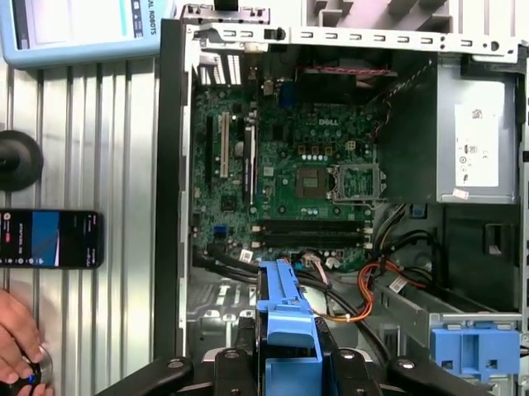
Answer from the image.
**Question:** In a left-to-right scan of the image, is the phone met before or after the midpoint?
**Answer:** before

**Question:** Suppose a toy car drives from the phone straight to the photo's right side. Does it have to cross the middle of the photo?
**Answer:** yes

